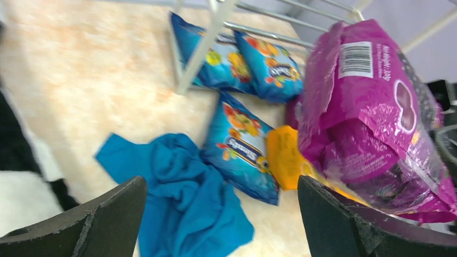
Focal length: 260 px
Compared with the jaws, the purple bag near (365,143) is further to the right in the image.
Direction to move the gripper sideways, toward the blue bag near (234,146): right.
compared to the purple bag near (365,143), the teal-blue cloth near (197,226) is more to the left in this shot.
